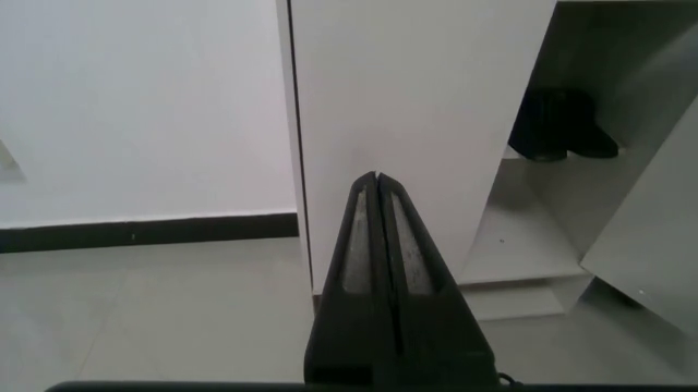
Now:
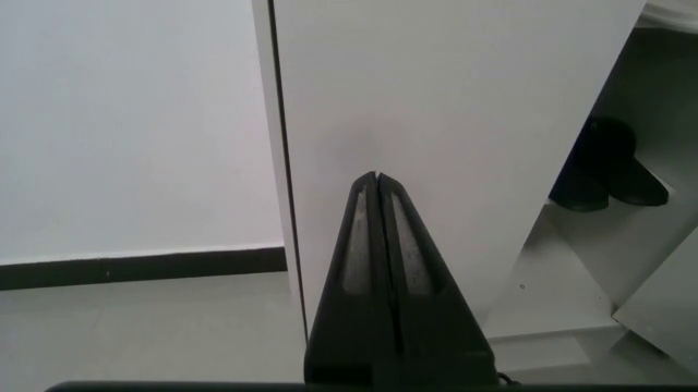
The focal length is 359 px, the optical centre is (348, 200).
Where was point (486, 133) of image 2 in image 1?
[455, 81]
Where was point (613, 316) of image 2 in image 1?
[580, 264]
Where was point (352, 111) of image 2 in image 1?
[351, 60]
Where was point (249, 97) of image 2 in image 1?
[263, 72]
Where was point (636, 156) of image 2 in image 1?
[595, 119]
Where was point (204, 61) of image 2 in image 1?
[225, 39]
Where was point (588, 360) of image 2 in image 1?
[563, 310]
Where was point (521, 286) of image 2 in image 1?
[501, 240]
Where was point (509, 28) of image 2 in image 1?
out of view
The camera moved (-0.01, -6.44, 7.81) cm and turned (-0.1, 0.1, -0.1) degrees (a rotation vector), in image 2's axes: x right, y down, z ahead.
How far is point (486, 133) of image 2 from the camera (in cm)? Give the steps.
In image 1: (455, 81)
Lens distortion: small
Corrected for the turn = (455, 81) rotated by (0.1, -0.1, 0.1) degrees = (455, 81)
Parallax in y = 81 - 133 = -52 px
Pixels from centre = 81 - 200 = -119 px
Depth = (focal length * move down - pixels from centre * move ahead) / parallax = (359 * (-6.44) - (-119) * 7.81) / (-52) = (-2311.96 - (-929.39)) / (-52) = -1382.57 / (-52) = 26.6 cm
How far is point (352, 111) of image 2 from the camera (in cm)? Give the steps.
In image 1: (351, 60)
Lens distortion: small
Corrected for the turn = (351, 60) rotated by (0.1, -0.1, 0.1) degrees = (351, 59)
Parallax in y = 59 - 111 = -52 px
Pixels from centre = 59 - 200 = -141 px
Depth = (focal length * move down - pixels from centre * move ahead) / parallax = (359 * (-6.44) - (-141) * 7.81) / (-52) = (-2311.96 - (-1101.21)) / (-52) = -1210.75 / (-52) = 23.3 cm
